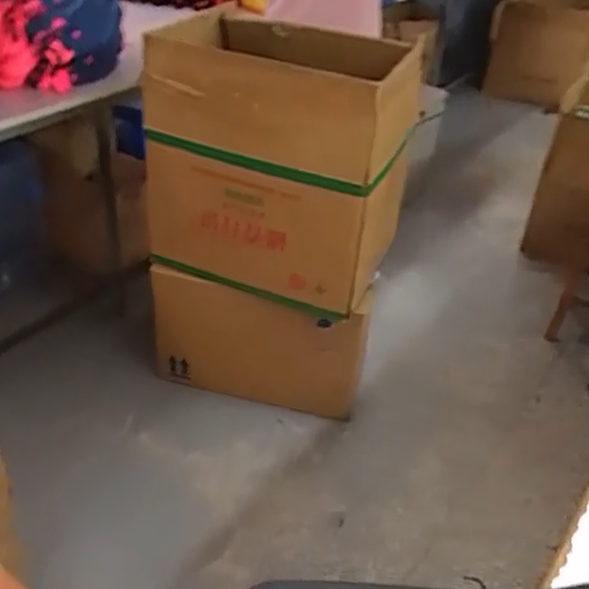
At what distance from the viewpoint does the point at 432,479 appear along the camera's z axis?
1746 millimetres

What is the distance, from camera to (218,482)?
1827mm

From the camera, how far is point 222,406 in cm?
208.4

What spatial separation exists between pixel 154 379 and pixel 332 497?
730mm

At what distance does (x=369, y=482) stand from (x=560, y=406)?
2.058ft

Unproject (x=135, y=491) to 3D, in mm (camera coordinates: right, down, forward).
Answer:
(-441, 548, 1876)

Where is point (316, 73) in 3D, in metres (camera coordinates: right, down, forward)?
(0.043, -0.439, 1.345)

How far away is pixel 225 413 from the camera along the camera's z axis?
2.08m

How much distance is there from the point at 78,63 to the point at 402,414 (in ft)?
4.47

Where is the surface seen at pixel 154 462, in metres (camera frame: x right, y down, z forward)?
(-0.400, 0.483, 1.937)

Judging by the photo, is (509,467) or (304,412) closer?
(509,467)

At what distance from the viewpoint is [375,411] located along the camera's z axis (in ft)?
6.82

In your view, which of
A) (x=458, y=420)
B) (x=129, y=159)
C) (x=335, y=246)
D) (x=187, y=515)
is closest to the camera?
(x=335, y=246)

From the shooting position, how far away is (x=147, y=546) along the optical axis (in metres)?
1.73

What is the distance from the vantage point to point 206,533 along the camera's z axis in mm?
1697

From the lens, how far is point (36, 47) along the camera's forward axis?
171.5cm

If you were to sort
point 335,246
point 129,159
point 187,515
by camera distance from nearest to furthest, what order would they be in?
point 335,246 < point 187,515 < point 129,159

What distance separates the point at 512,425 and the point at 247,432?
779 mm

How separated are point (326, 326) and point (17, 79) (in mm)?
1026

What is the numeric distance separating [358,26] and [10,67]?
3.698ft

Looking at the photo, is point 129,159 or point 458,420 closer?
point 458,420

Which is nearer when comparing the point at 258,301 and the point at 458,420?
the point at 258,301

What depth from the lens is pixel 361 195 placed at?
4.815 feet
